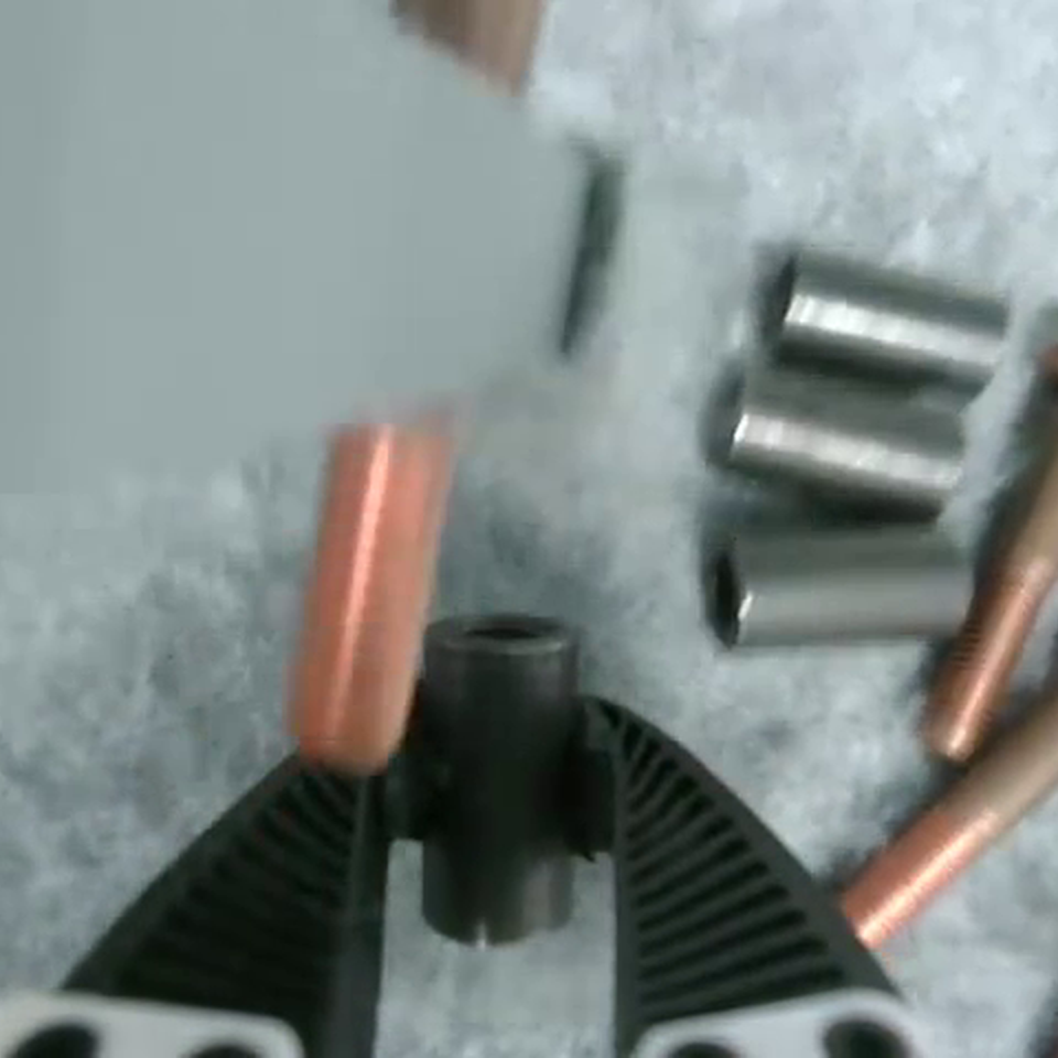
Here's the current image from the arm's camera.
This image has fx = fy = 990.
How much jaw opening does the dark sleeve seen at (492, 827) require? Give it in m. 0.023
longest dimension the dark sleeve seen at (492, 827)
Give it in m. 0.037
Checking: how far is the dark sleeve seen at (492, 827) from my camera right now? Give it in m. 0.112
